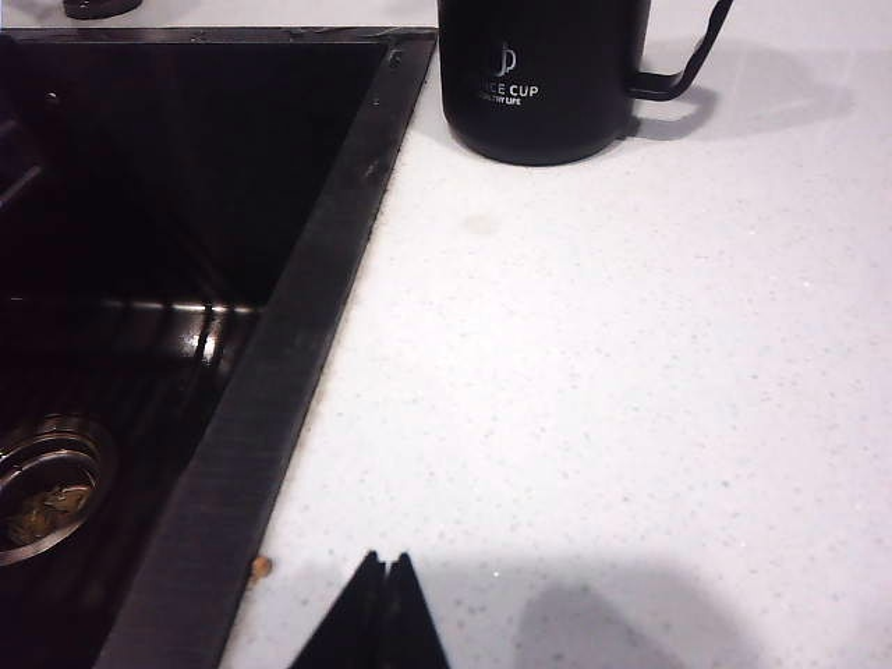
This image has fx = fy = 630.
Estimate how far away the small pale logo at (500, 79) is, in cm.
23.3
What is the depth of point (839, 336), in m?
0.190
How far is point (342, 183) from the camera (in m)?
0.256
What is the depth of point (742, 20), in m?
0.369
